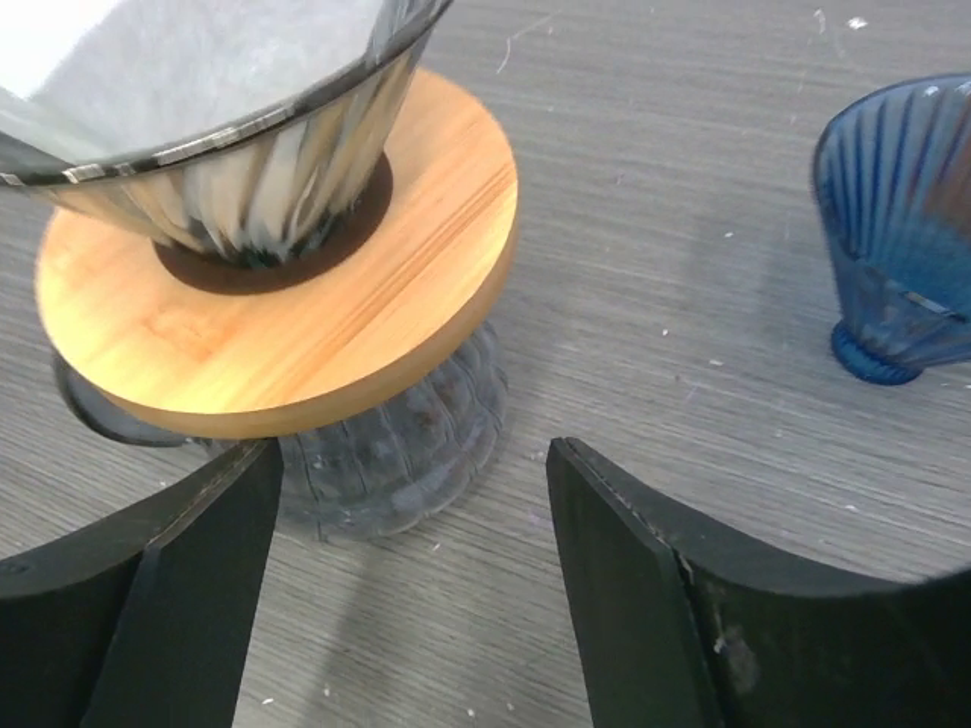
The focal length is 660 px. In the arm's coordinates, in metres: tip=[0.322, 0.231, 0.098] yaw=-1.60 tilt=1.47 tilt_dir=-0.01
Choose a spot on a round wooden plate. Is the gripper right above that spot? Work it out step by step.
Round wooden plate: pixel (305, 325)
Spot straight below the gripper: (446, 565)
Error right in the image ≈ -0.019 m
Error up in the image ≈ 0.017 m
Image right, in the arm's axes = (cos(yaw), sin(yaw)) = (cos(-1.60), sin(-1.60)) = (-0.029, -1.000)
Image up, in the arm's axes = (-sin(yaw), cos(yaw)) = (1.000, -0.029)
Move = error right × image right + error up × image up = -0.019 × (-0.029, -1.000) + 0.017 × (1.000, -0.029) = (0.018, 0.019) m
Target = tip + move = (0.322, 0.231) + (0.018, 0.019) = (0.340, 0.250) m
Length of the move = √(0.018² + 0.019²) = 0.026 m
Lined up (within 0.02 m)? 0.026 ≥ 0.02, so no
